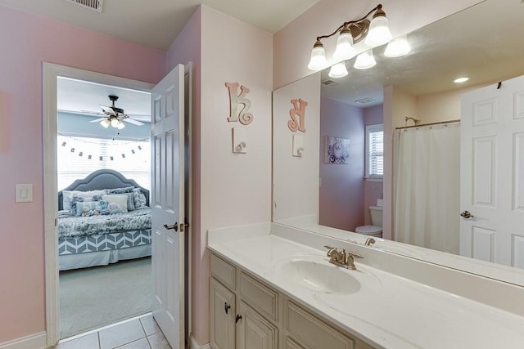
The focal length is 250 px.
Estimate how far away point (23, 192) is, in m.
1.827
